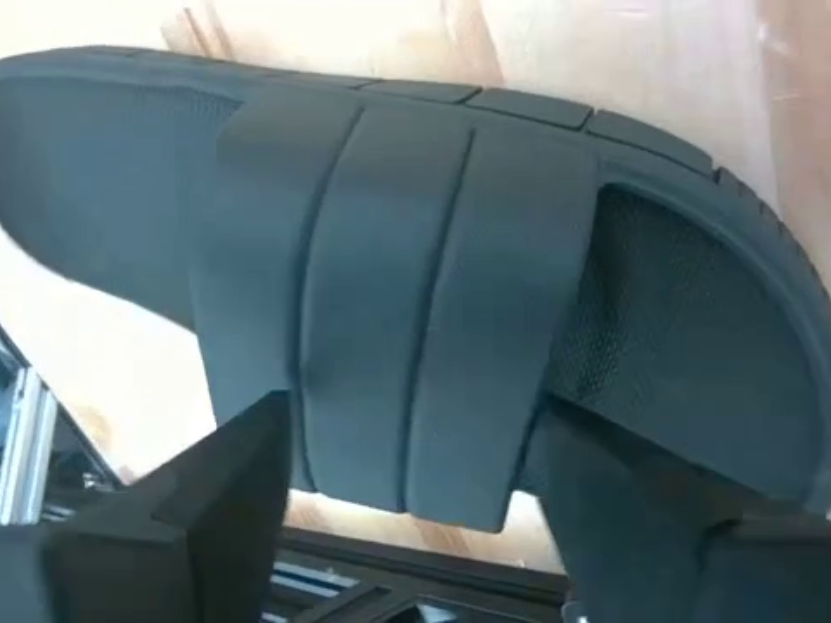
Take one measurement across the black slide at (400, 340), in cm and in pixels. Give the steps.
Actual span: about 9.1 cm
Opposite edges: (382, 508), (429, 83)
Span in pixels = sqrt((429 - 382)^2 + (508 - 83)^2) = 428 px
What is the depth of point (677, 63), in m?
0.103
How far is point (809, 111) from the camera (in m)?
0.097
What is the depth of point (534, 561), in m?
0.204
